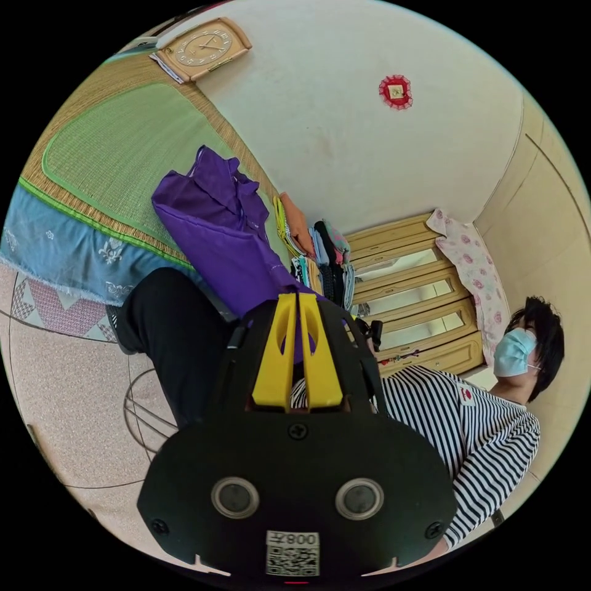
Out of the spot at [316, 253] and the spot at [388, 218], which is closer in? The spot at [316, 253].
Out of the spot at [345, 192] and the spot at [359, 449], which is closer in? The spot at [359, 449].
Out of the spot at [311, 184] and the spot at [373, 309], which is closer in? The spot at [311, 184].
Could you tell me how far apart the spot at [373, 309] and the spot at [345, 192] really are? Approx. 3.8 ft.
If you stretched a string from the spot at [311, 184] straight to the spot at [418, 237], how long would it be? Approx. 4.3 ft.
